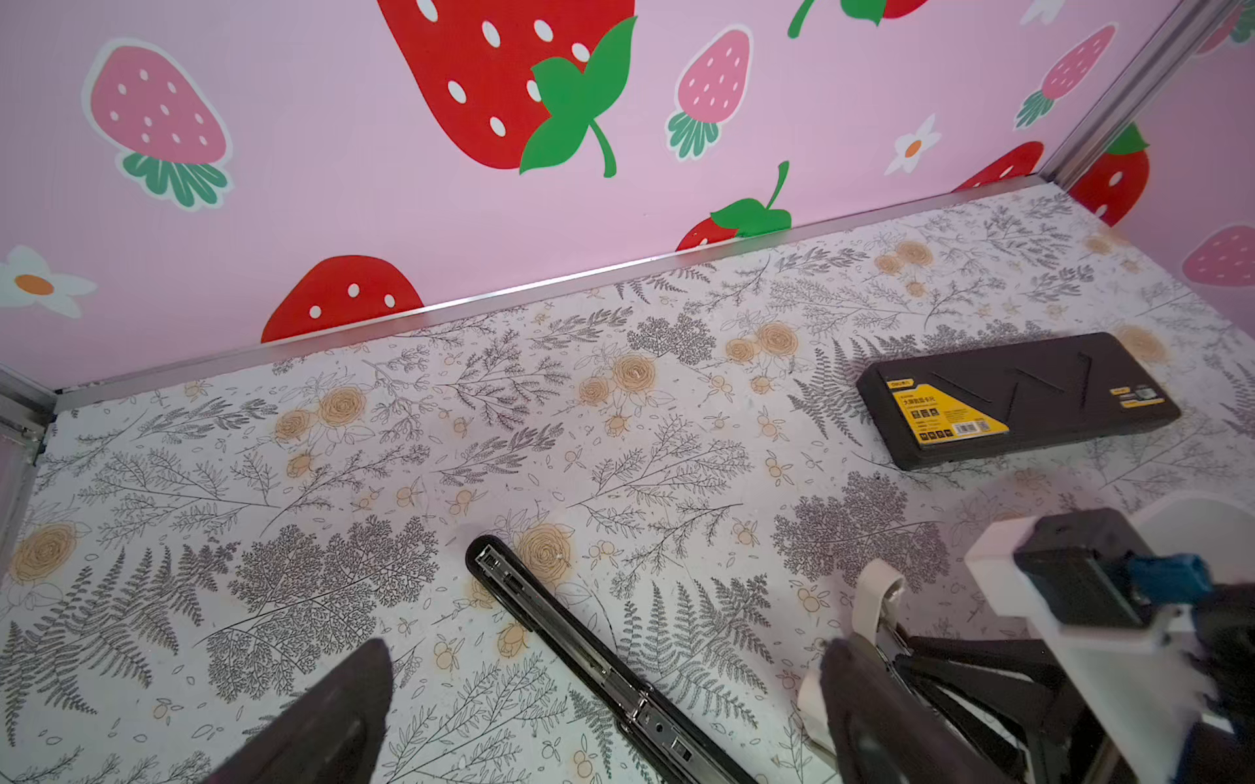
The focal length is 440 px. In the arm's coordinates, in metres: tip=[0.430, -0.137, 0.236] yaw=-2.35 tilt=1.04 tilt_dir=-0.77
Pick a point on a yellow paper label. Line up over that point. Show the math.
Yellow paper label: at (943, 420)
Going straight down, the gripper lands at: (608, 698)
Error right in the picture ≈ 0.277 m
Error up in the picture ≈ 0.179 m
Picture right, in the arm's axes = (cos(yaw), sin(yaw)) = (cos(-2.35), sin(-2.35)) = (-0.703, -0.711)
Picture up, in the arm's axes = (-sin(yaw), cos(yaw)) = (0.711, -0.703)
Move = error right · picture right + error up · picture up = 0.277 · (-0.703, -0.711) + 0.179 · (0.711, -0.703) = (-0.067, -0.323) m
Goal = tip + move = (0.430, -0.137) + (-0.067, -0.323) = (0.363, -0.460) m
Length of the move = √((-0.067)² + (-0.323)²) = 0.330 m
Lined up to begin with (within 0.02 m)? 0.330 ≥ 0.02, so no
